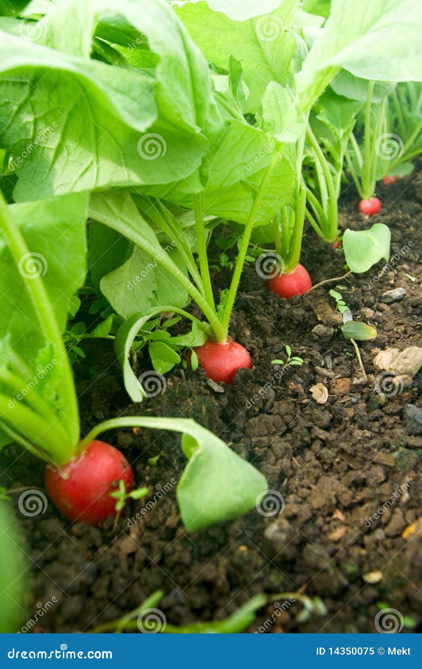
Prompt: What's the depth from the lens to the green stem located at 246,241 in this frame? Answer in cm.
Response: 28.7 cm

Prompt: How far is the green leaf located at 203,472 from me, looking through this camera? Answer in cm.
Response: 22.4 cm

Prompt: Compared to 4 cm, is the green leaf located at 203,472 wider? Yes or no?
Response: no

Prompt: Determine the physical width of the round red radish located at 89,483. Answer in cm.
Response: 2.8 cm

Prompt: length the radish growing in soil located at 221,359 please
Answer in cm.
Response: 2.8 cm

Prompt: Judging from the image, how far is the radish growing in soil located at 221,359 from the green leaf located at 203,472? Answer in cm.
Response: 8.3 cm

